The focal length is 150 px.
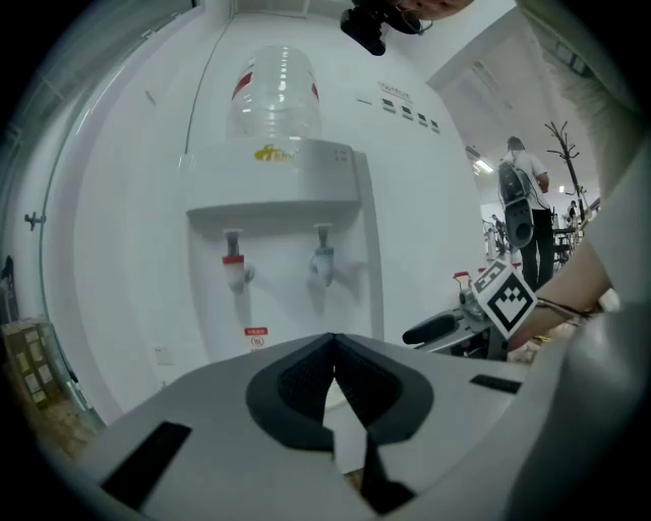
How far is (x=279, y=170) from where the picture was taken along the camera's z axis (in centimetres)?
18.5

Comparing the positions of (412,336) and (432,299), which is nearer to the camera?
(412,336)

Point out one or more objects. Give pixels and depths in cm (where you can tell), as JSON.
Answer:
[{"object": "red tap", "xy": [235, 268], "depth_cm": 15.8}, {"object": "person", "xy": [534, 191]}, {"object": "blue tap", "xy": [321, 264], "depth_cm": 18.7}]

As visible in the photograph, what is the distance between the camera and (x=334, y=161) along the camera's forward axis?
20.7cm

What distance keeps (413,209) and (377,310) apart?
576 mm

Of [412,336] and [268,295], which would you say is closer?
[268,295]

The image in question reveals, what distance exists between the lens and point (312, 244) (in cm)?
23.1

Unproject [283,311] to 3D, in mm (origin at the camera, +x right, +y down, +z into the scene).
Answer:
(-66, 79, 220)

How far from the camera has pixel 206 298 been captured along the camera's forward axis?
178mm

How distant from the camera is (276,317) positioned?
217 millimetres

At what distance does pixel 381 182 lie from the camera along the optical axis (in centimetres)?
57.6

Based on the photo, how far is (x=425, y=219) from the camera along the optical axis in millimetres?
645

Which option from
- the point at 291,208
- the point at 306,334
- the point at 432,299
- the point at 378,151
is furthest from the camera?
the point at 432,299

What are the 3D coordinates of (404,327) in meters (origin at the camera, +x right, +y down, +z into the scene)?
(0.335, 0.295, 0.598)

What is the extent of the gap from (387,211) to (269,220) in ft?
1.666

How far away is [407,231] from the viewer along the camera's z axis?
0.608m

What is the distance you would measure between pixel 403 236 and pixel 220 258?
2.063 feet

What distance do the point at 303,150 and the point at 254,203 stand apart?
10.6cm
